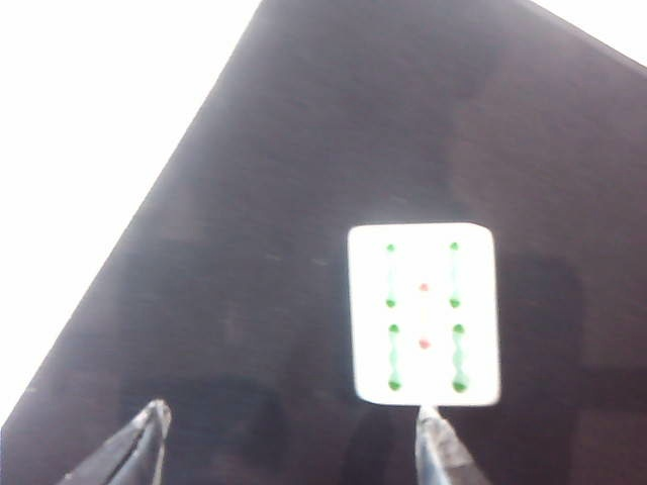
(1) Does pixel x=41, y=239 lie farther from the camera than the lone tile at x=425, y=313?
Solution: yes
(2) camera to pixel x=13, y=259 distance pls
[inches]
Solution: The depth is 6.2 inches.
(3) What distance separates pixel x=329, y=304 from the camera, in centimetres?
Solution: 14.1 centimetres, roughly.
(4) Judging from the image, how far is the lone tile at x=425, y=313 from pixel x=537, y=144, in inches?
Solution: About 2.5 inches apart.
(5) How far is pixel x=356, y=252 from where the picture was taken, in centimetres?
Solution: It's roughly 12.2 centimetres from the lens.
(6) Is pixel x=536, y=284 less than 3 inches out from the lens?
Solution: no
